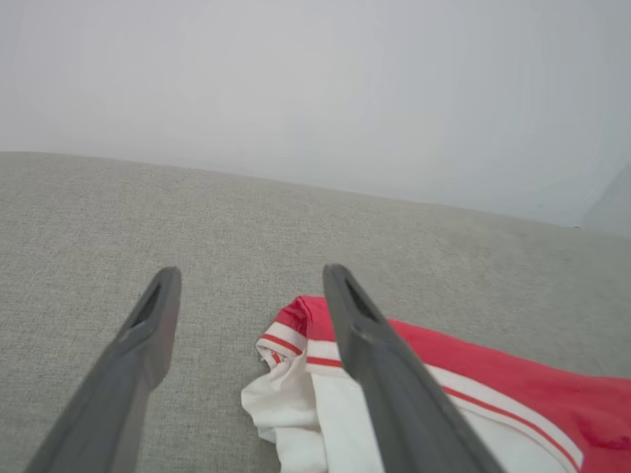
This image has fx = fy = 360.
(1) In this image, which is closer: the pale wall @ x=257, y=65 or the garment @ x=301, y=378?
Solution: the garment
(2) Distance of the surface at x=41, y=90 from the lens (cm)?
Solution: about 44.1 cm
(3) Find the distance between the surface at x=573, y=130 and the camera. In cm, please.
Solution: about 66.6 cm
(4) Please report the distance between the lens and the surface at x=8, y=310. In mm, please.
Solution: about 198 mm
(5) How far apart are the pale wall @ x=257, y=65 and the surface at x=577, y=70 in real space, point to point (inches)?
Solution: about 19.5 in
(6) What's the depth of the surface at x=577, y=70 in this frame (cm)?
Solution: about 59.5 cm
